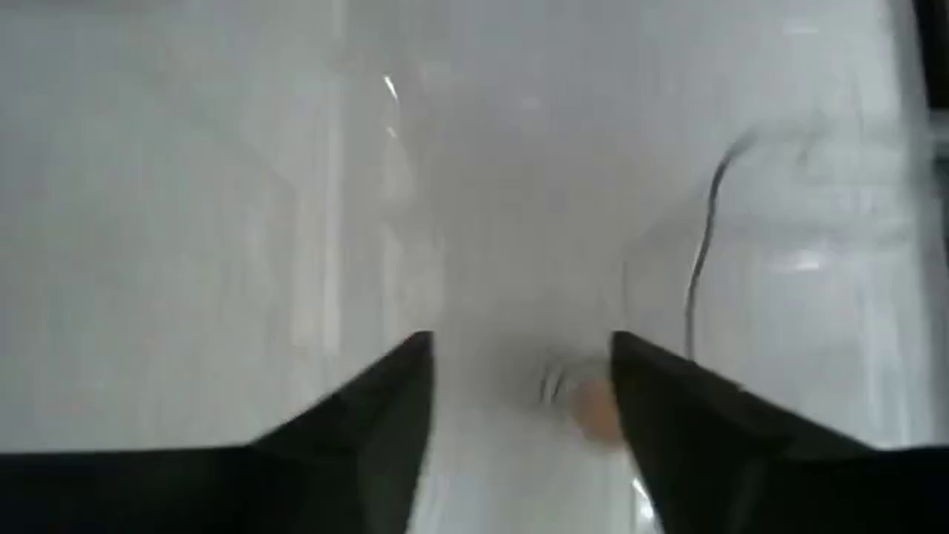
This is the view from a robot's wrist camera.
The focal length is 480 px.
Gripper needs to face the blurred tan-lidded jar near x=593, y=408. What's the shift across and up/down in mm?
35 mm right; 69 mm down

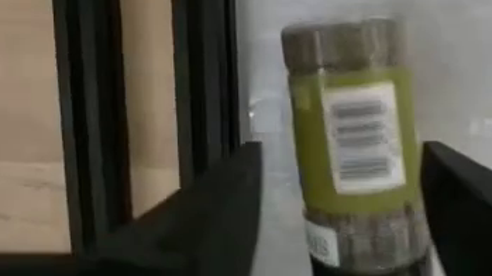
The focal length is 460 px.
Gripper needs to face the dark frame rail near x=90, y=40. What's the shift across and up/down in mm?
100 mm left; 8 mm up

